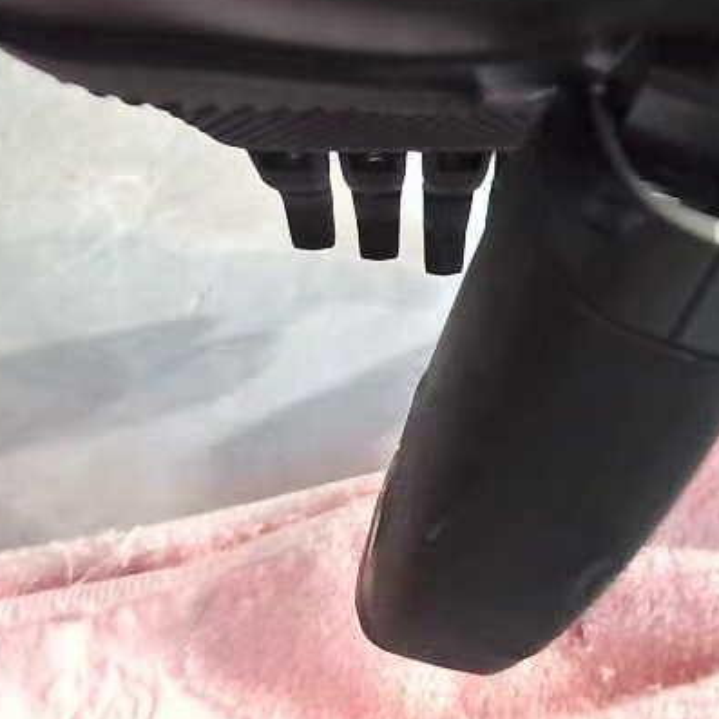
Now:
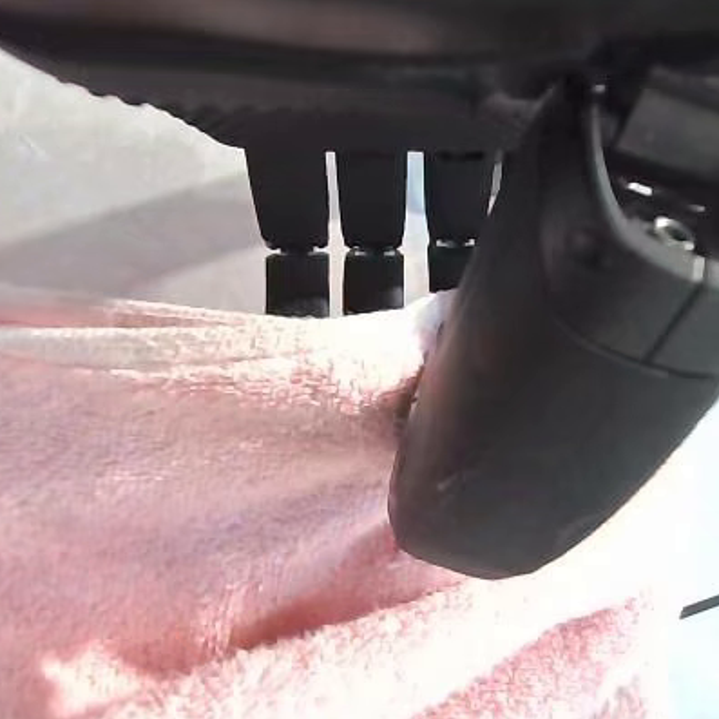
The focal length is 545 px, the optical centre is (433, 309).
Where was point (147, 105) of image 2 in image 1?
on the gripper
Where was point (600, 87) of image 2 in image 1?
on the gripper
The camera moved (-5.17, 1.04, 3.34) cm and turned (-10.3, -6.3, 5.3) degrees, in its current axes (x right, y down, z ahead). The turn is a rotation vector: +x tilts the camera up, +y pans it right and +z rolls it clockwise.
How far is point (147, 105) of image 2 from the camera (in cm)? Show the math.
Same point in image 1: it moves with the camera, so can't triangulate
Depth by eye ≈ 4.8 cm
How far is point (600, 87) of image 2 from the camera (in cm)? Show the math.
Same point in image 1: it moves with the camera, so can't triangulate
Depth by eye ≈ 5.3 cm
